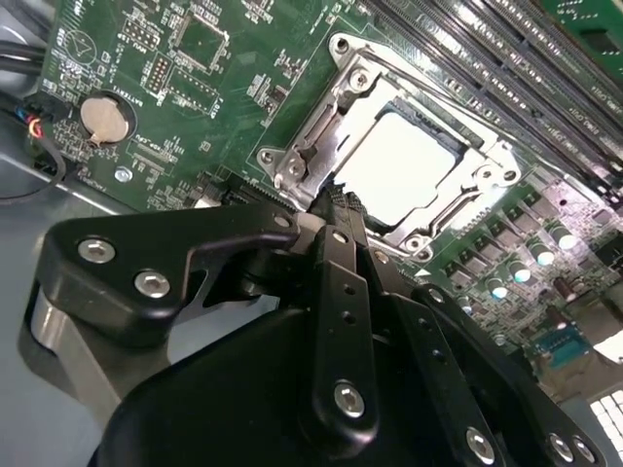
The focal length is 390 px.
greater camera distance (pixel (93, 384), pixel (581, 100)) = Pixel (581, 100)
estimated depth of the cpu cover @ (321, 147) = 16.2 cm
farther of pixel (515, 109) and pixel (89, 403) = Pixel (515, 109)
camera-to-pixel (50, 163) distance = 17.3 cm
depth reading for pixel (257, 263) = 10.6 cm
pixel (466, 146) observed depth = 16.0 cm
real distance the cpu cover @ (321, 147) to pixel (257, 263) = 7.4 cm
line length pixel (93, 384) to pixel (515, 109) = 16.8 cm
